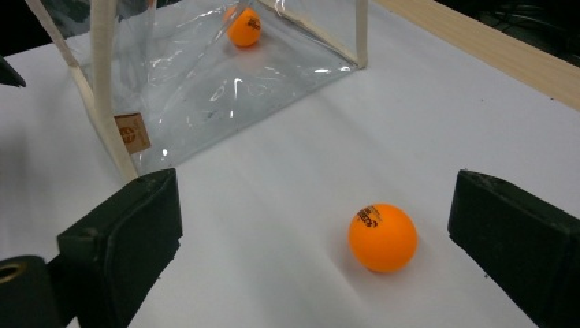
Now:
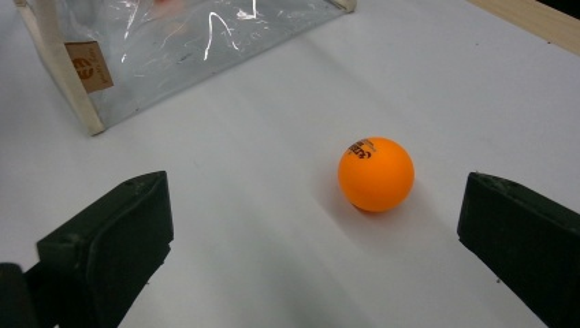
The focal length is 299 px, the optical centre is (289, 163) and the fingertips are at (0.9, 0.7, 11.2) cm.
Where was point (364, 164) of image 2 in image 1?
[371, 232]
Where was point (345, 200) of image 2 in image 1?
[356, 262]
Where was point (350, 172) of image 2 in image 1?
[360, 239]
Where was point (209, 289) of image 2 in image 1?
out of view
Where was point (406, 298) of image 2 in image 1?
out of view
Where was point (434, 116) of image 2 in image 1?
[439, 174]
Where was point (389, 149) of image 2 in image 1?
[394, 218]
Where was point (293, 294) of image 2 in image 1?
out of view
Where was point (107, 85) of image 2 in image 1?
[146, 146]
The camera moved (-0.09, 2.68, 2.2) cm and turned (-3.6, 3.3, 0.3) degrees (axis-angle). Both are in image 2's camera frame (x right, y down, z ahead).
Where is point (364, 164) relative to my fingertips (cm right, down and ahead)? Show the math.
Same point in image 1: (371, 232)
Lens distortion: small
Without the rotation = (371, 232) rotated by (3.6, -3.3, -0.3) degrees = (352, 211)
Shift in y = 211 - 164 = 47 px
Pixels from centre = 211 - 163 = 48 px
Depth = (focal length × move down - pixels from centre × move ahead) / shift = (299 × 2.68 - 48 × 2.2) / 47 = (801.32 - 105.6) / 47 = 695.72 / 47 = 14.8 cm
Right of the camera = (x - centre x) × depth / focal length = (364 - 289) × 14.8 / 299 = 3.7 cm
Down from the camera = (y - centre y) × depth / focal length = (164 - 163) × 14.8 / 299 = 0.0 cm
From the fingertips = (right, down, depth) - fingertips = (3.7, 0.0, 14.8) - (0.9, 0.7, 11.2) = (2.8, -0.7, 3.6) cm
Between the fingers? no
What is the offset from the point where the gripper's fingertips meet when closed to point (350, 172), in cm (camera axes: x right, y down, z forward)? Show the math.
Same point in image 1: (360, 239)
Lens distortion: small
Without the rotation = (360, 239) rotated by (3.6, -3.3, -0.3) degrees = (342, 218)
Shift in y = 218 - 172 = 46 px
Pixels from centre = 218 - 163 = 55 px
Depth = (focal length × move down - pixels from centre × move ahead) / shift = (299 × 2.68 - 55 × 2.2) / 46 = (801.32 - 121) / 46 = 680.32 / 46 = 14.8 cm
Right of the camera = (x - centre x) × depth / focal length = (350 - 289) × 14.8 / 299 = 3.0 cm
Down from the camera = (y - centre y) × depth / focal length = (172 - 163) × 14.8 / 299 = 0.4 cm
From the fingertips = (right, down, depth) - fingertips = (3.0, 0.4, 14.8) - (0.9, 0.7, 11.2) = (2.1, -0.3, 3.6) cm
Between the fingers? no
